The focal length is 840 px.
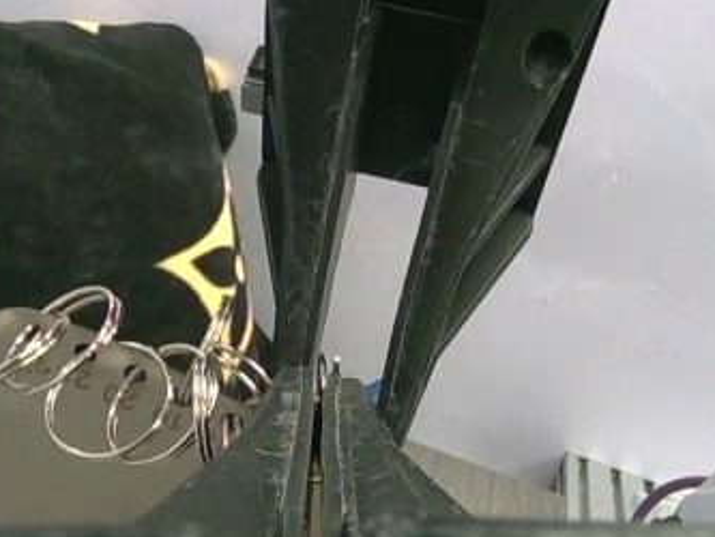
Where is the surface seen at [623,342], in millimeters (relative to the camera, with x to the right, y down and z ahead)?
(226, 63, 724)

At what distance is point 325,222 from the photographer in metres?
0.159

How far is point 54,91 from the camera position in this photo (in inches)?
21.11

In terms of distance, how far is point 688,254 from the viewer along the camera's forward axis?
2.265ft

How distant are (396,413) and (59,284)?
390 millimetres

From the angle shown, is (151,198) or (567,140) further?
(567,140)

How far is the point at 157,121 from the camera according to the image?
58.5 centimetres

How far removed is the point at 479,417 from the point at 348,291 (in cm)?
16.8

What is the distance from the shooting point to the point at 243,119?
2.418 ft

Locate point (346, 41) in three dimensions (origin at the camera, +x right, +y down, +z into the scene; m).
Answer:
(-0.002, -0.041, 0.154)

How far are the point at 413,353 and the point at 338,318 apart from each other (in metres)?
0.605

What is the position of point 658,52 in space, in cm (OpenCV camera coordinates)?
(22.5, -16.2, 64.5)

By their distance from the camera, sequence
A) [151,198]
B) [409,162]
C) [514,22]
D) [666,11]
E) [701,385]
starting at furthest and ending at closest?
[701,385], [666,11], [151,198], [409,162], [514,22]

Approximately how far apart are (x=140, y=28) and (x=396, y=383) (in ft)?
1.838

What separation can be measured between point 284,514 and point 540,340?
67.3 centimetres

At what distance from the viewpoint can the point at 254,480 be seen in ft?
0.307

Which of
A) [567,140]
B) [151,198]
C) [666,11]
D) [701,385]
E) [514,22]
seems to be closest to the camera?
[514,22]

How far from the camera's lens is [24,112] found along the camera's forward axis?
1.674 ft

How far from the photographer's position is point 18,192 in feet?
1.592

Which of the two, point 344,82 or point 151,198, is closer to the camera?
point 344,82

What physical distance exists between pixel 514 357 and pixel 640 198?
173 mm

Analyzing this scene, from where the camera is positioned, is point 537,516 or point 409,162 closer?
point 409,162

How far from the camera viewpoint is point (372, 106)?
0.646 feet
